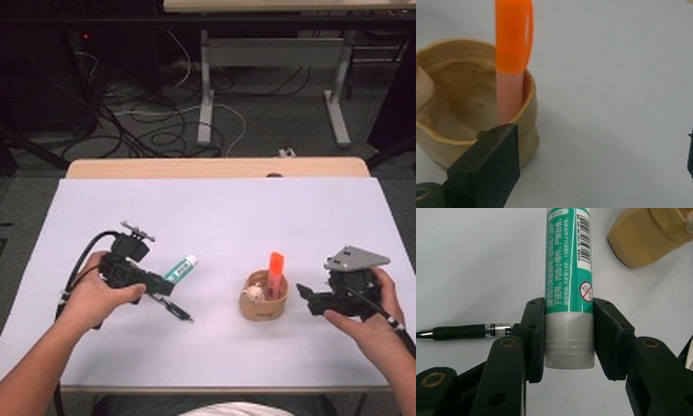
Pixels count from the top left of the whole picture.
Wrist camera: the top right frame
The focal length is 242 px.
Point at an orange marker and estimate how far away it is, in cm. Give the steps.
Pixel: (511, 51)
Opposite edges: (496, 57), (529, 57)
Size in pixels = 529 - 496 = 33 px
Physical size ≈ 1.6 cm
Distance from the camera = focal length · physical size / size in pixels = 242 · 1.6 / 33 = 11.7 cm
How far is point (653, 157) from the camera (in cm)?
20.7
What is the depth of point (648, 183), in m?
0.193
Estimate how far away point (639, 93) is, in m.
0.245
